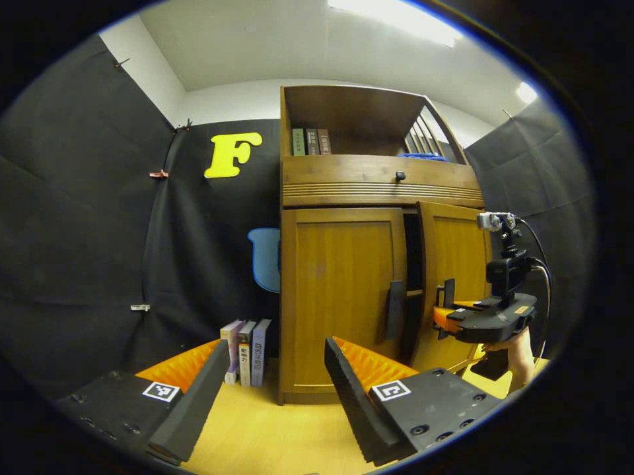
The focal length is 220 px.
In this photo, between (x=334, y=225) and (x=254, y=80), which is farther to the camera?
(x=254, y=80)

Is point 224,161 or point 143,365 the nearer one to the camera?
point 143,365

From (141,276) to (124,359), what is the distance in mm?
415

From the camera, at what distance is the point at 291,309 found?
42.7 cm

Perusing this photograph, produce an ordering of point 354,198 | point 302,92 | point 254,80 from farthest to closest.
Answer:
1. point 254,80
2. point 302,92
3. point 354,198

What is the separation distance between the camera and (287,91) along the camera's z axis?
24.99 inches

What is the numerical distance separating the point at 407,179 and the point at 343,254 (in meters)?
0.272

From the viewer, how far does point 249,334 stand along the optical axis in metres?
0.533

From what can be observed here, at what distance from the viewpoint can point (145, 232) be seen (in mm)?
693

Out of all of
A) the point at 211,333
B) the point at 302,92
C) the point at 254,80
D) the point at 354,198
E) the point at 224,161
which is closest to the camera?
the point at 354,198

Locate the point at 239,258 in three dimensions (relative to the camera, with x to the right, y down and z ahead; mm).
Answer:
(-337, 105, 875)

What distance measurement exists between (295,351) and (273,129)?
1210 mm

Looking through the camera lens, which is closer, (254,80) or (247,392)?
(247,392)

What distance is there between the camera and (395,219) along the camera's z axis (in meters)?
0.461

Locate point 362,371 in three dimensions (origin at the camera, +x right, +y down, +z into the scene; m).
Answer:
(0.030, 0.083, 0.094)

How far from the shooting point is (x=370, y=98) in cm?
67.7

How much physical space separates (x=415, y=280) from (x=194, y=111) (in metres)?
2.122

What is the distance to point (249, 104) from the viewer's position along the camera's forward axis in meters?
1.374

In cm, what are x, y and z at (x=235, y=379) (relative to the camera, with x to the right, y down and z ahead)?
(-24.2, 54.8, 51.9)

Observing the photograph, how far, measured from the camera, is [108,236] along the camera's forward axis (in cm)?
46.7

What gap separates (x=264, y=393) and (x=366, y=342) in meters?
0.405

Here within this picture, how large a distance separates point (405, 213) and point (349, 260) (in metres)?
0.191

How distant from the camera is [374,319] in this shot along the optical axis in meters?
0.433
